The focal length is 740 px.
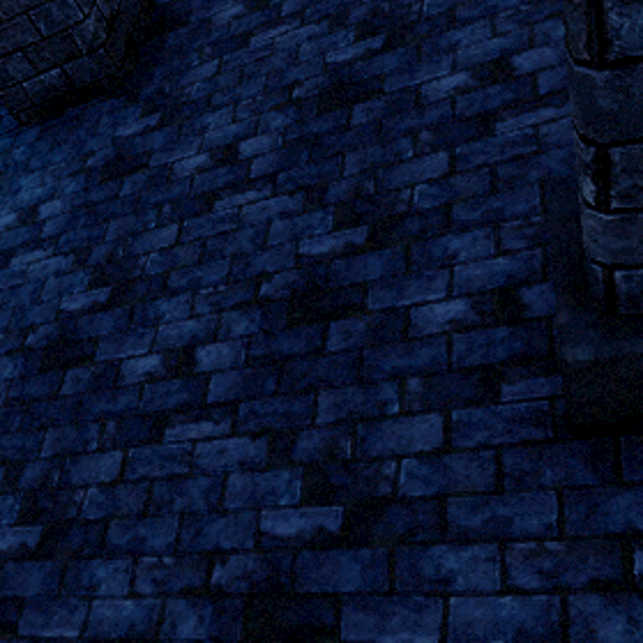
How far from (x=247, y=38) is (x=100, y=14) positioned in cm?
103

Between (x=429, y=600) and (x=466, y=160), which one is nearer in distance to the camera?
(x=429, y=600)

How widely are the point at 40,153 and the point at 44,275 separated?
1.38 metres

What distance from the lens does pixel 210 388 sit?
3456 millimetres

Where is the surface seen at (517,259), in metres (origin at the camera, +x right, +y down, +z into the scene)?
(0.79, -0.22, 3.31)

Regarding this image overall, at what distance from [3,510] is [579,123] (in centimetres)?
296

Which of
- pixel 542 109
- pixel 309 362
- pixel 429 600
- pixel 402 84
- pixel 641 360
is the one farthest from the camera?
pixel 402 84

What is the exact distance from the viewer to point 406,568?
2.56 metres

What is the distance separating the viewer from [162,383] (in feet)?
11.8

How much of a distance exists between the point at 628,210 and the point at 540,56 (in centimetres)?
228

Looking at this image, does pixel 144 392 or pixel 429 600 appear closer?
pixel 429 600

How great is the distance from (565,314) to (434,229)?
1.27 metres

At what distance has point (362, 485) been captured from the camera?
284 cm

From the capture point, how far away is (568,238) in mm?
2601

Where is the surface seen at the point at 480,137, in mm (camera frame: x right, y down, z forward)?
(721, -813, 3882)

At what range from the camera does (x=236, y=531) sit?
9.50 ft

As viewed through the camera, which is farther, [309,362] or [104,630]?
[309,362]

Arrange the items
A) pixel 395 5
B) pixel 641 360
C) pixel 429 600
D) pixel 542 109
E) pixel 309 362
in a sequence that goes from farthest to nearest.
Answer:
pixel 395 5 > pixel 542 109 > pixel 309 362 > pixel 429 600 > pixel 641 360

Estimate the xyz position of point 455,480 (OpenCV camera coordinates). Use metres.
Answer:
(0.49, 0.60, 2.73)

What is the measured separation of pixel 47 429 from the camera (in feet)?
12.1

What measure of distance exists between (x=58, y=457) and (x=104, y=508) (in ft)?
1.58

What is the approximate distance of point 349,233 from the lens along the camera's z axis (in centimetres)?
379

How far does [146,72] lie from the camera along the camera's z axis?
5.62m
